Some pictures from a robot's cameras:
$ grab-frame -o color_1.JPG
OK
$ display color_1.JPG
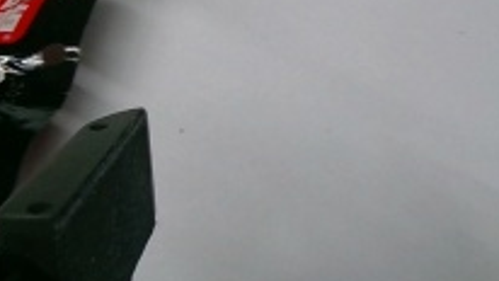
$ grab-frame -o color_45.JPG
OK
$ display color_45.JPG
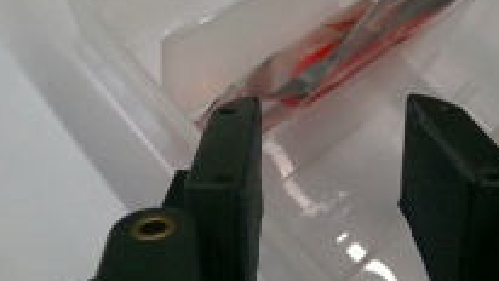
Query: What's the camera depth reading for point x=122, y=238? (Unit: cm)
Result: 6.9
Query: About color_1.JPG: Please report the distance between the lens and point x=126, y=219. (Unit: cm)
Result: 8.8
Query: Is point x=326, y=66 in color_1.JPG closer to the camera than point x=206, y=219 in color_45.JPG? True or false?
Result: false
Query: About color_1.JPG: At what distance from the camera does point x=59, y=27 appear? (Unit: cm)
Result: 19.0
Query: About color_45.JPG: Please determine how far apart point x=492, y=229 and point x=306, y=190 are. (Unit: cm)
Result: 16.4
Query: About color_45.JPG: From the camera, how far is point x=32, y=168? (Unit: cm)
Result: 22.9
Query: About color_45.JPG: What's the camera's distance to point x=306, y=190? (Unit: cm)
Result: 23.5
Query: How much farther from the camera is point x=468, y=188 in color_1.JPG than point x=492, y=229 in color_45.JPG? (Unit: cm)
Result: 8.9
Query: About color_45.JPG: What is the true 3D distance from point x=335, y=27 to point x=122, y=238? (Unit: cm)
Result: 13.5
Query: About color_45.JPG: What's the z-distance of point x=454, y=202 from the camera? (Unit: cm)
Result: 7.6
